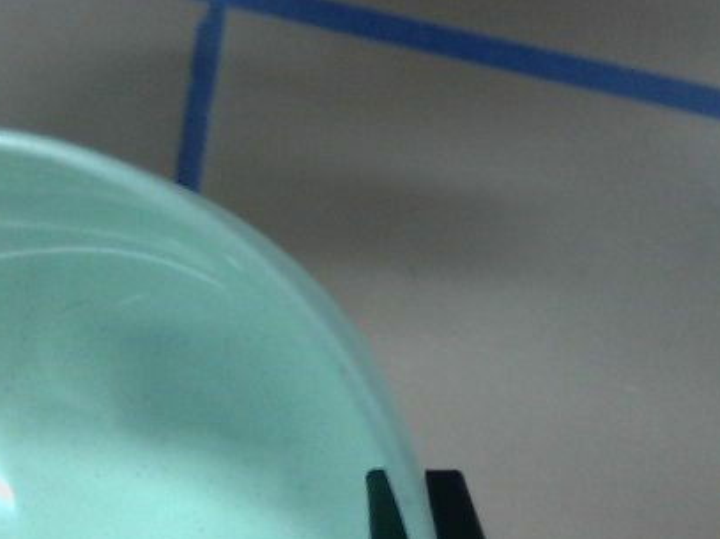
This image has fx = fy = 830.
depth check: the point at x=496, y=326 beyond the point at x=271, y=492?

yes

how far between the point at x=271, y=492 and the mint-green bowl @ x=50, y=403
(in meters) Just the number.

0.054

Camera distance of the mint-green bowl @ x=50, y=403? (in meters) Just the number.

0.189

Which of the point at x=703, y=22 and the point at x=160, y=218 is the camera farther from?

point at x=703, y=22

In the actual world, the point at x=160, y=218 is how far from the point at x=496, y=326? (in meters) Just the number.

0.171

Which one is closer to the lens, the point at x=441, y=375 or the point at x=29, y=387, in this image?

point at x=29, y=387

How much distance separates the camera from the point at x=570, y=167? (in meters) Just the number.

0.293

